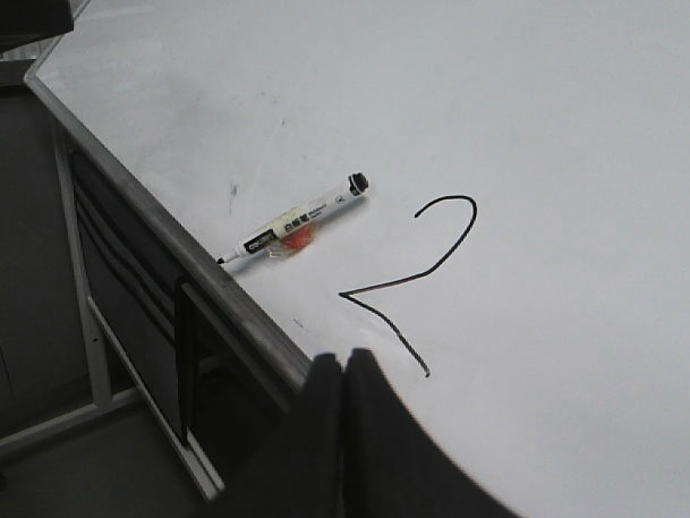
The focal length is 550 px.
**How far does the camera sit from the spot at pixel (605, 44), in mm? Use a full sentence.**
The range from the camera to the spot at pixel (605, 44) is 351 mm.

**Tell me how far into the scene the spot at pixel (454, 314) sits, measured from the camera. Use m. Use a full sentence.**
The range from the camera to the spot at pixel (454, 314) is 0.339 m.

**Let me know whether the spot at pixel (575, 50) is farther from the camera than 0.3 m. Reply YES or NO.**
YES

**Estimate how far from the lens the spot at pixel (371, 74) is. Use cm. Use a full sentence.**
The distance from the camera to the spot at pixel (371, 74) is 45.3 cm.

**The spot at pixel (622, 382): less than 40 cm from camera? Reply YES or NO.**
YES

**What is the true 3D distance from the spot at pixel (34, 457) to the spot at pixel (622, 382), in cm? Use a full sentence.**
The straight-line distance between the spot at pixel (34, 457) and the spot at pixel (622, 382) is 136.3 cm.

